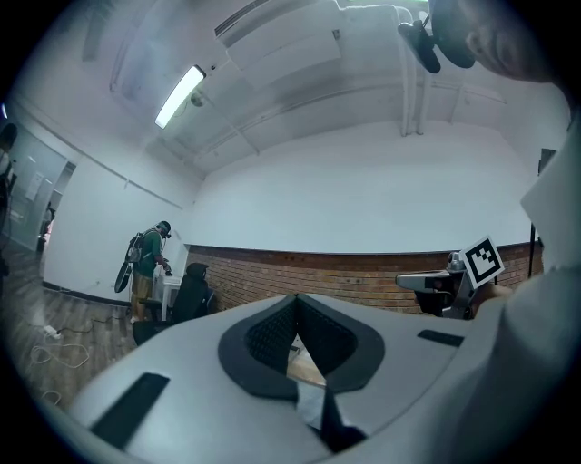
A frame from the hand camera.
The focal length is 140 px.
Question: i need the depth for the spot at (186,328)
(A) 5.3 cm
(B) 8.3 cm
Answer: A

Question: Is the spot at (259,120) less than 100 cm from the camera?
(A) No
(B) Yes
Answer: A

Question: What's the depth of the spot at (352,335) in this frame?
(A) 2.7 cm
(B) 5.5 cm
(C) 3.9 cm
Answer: B

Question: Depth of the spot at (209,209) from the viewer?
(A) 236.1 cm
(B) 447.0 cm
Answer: A

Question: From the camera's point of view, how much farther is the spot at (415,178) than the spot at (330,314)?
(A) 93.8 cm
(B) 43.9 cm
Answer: A

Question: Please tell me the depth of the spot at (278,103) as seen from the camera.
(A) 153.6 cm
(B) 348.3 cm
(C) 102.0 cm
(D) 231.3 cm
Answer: A

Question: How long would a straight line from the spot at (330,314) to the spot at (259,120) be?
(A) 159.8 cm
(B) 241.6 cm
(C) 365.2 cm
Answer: B

